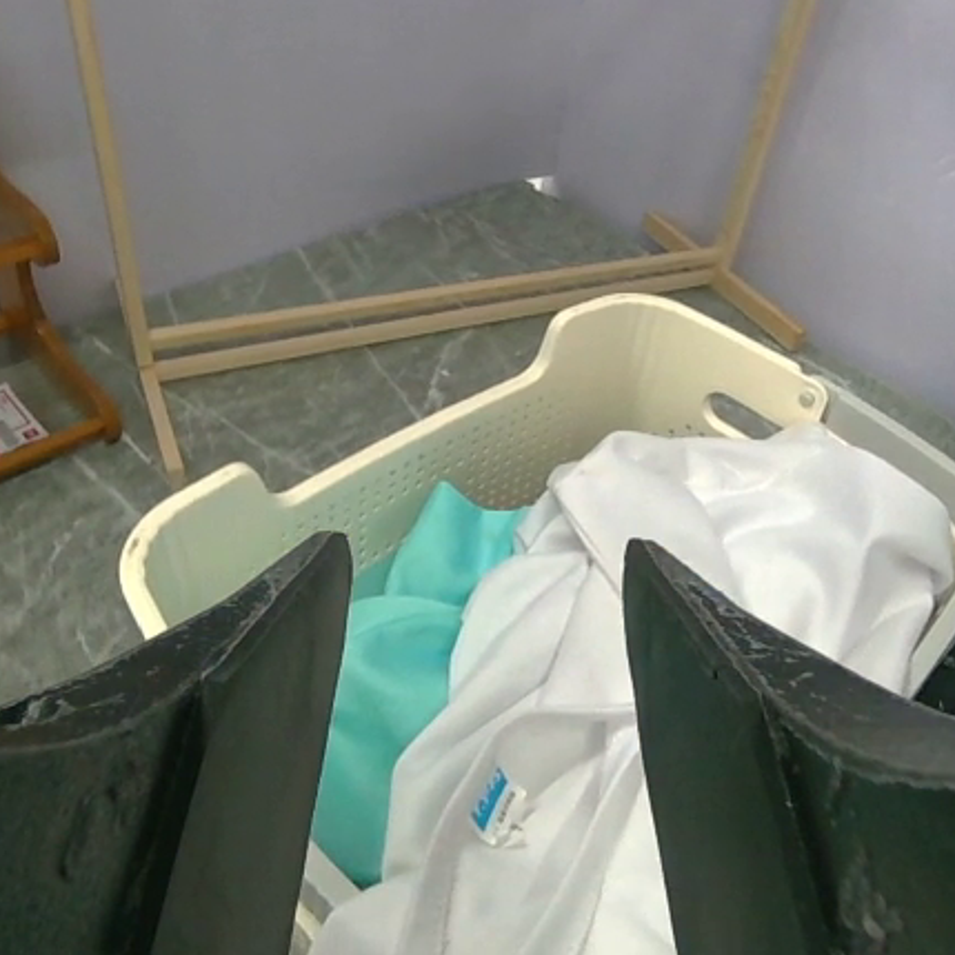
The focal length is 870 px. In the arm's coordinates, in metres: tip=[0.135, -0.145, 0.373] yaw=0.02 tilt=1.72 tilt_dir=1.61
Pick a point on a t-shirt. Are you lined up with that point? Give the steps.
T-shirt: pixel (742, 529)
Where the gripper would land if lowered vertically: (432, 908)
Offset right in the image ≈ 0.141 m
Offset up in the image ≈ 0.190 m
Image right, in the arm's axes = (cos(yaw), sin(yaw)) = (cos(0.02), sin(0.02)) = (1.000, 0.020)
Image up, in the arm's axes = (-sin(yaw), cos(yaw)) = (-0.020, 1.000)
Move = offset right × image right + offset up × image up = 0.141 × (1.000, 0.020) + 0.190 × (-0.020, 1.000) = (0.137, 0.193) m
New position = tip + move = (0.135, -0.145) + (0.137, 0.193) = (0.272, 0.048) m
Length of the move = √(0.137² + 0.193²) = 0.237 m
Lined up (within 0.02 m)? 0.237 ≥ 0.02, so no
